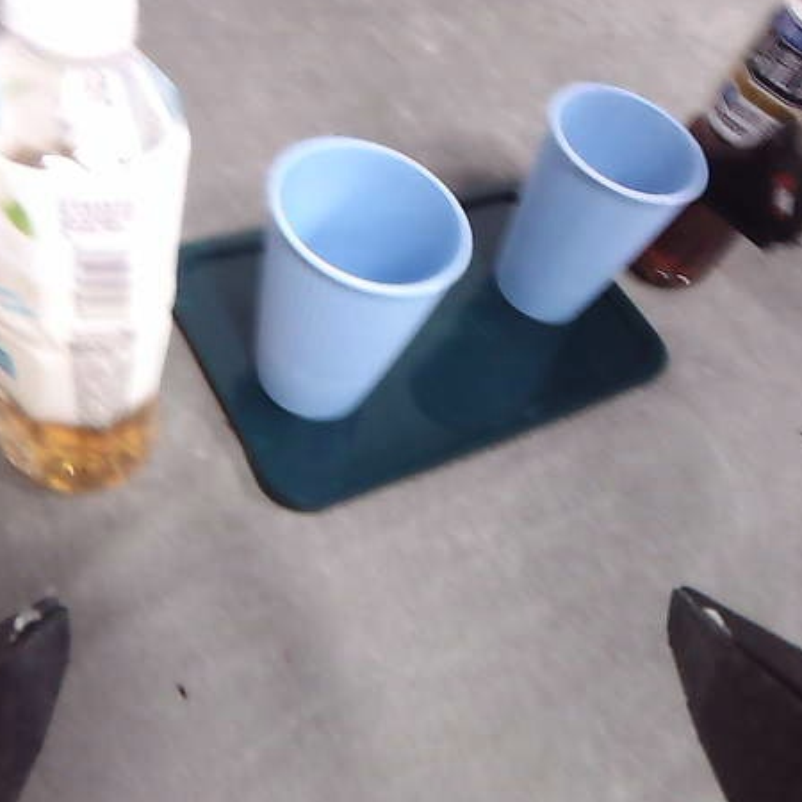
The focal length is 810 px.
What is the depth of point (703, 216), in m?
0.491
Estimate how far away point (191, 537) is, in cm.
34.7
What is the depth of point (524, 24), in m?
0.666
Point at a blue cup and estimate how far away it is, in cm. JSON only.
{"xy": [565, 255], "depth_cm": 42.9}
